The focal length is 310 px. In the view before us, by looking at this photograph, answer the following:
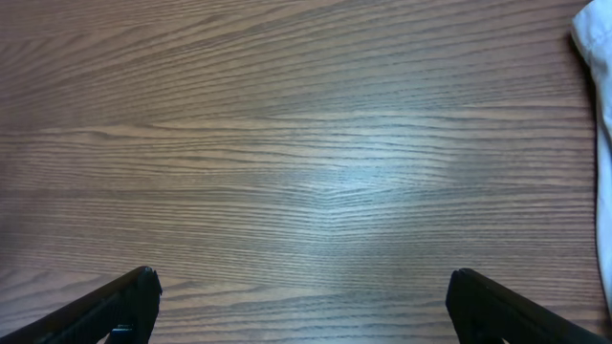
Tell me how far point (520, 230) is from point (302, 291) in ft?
0.622

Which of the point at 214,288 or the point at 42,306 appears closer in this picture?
the point at 214,288

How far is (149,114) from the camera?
0.341 meters

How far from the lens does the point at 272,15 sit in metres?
0.325

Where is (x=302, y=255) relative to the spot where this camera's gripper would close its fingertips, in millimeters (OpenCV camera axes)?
(0, 43, 190)

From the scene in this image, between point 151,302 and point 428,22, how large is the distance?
311mm

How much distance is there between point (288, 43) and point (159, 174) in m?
0.192

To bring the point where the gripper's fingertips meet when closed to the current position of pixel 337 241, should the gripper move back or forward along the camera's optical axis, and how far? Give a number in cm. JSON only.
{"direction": "forward", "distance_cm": 18.5}

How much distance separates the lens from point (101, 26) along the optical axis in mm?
373

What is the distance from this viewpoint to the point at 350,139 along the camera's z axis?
0.949ft

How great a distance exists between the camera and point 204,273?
11.93 inches

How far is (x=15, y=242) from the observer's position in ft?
1.172

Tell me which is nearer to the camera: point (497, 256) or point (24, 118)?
point (497, 256)

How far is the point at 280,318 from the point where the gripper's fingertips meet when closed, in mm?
213

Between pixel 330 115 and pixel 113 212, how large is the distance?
25.5cm

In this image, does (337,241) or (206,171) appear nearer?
(337,241)

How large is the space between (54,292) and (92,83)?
0.240 meters

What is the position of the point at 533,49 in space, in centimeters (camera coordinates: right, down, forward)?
(19.8, -10.5, 26.5)

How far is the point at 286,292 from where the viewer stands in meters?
0.283

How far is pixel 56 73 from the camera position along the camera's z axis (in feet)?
1.242

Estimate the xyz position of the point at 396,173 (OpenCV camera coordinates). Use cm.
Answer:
(8.3, 0.2, 27.6)

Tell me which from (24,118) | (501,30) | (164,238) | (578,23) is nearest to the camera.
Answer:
(578,23)

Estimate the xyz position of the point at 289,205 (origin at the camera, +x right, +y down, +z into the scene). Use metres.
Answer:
(-0.013, 0.033, 0.293)

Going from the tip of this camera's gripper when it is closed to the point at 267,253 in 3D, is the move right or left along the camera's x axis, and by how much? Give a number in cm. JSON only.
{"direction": "left", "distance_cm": 3.4}

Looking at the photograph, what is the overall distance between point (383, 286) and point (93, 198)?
32.0 centimetres

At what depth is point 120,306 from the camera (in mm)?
76

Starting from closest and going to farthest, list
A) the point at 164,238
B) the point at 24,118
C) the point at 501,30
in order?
the point at 501,30 → the point at 164,238 → the point at 24,118
